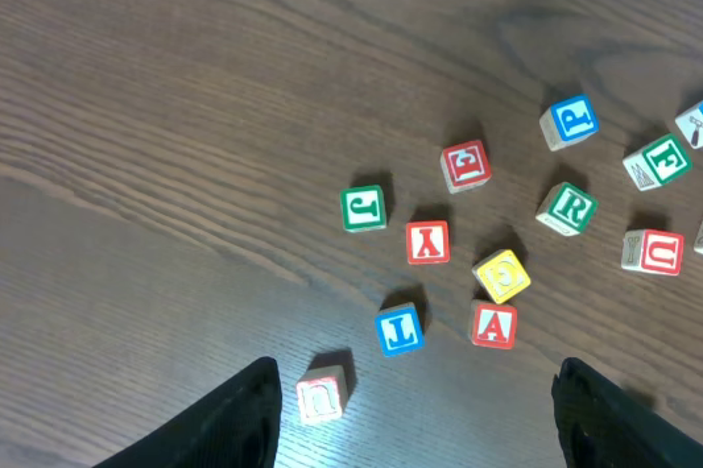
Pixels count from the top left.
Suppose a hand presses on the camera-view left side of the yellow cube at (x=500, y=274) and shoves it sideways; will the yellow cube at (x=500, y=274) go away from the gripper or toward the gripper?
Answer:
Away from the gripper.
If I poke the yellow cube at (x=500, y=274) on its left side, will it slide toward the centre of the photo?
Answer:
No.
